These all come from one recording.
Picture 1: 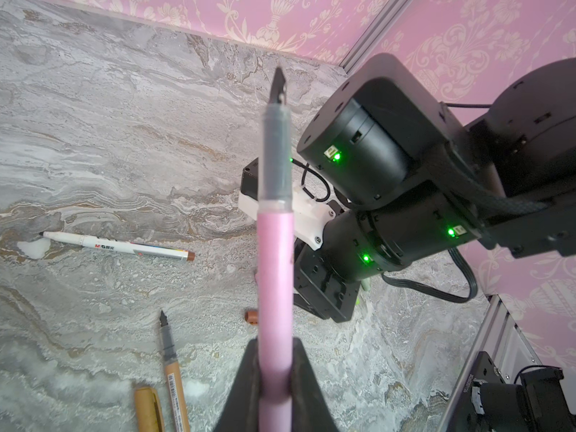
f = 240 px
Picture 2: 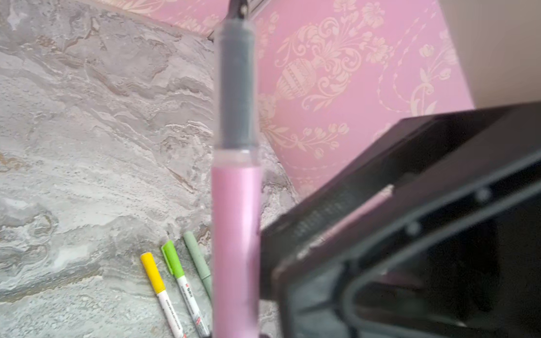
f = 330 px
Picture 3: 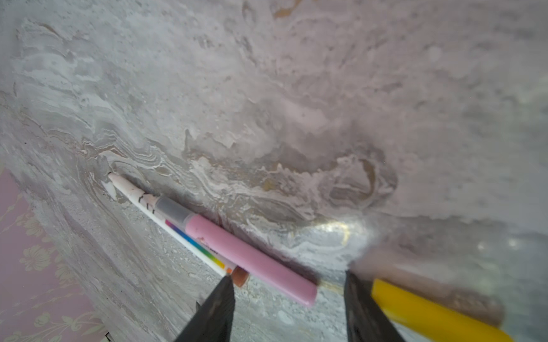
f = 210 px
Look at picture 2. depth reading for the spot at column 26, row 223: 27.2 cm.
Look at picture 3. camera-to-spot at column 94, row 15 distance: 11.8 cm.
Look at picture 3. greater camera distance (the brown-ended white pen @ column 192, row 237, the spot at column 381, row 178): The brown-ended white pen @ column 192, row 237.
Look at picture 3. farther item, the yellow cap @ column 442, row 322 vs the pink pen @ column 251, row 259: The pink pen.
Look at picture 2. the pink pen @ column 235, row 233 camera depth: 7.3 cm.
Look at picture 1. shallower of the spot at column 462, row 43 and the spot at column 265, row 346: The spot at column 265, row 346.
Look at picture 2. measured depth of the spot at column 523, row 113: 8.7 cm.
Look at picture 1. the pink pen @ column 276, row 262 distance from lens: 7.3 cm.
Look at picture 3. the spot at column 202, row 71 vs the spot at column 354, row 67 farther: The spot at column 202, row 71.
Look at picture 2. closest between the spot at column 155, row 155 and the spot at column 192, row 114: The spot at column 155, row 155.
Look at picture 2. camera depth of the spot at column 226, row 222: 7.3 cm.
